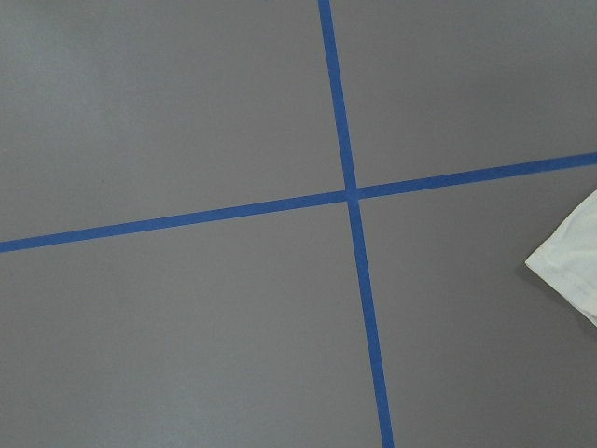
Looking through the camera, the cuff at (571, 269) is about 34.9 cm away.
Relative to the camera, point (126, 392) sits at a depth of 39.8 cm.
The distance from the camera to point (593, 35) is 35.4 cm.
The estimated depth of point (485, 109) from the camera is 36.3 cm.
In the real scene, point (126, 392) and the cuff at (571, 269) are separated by 39.9 cm, point to point.
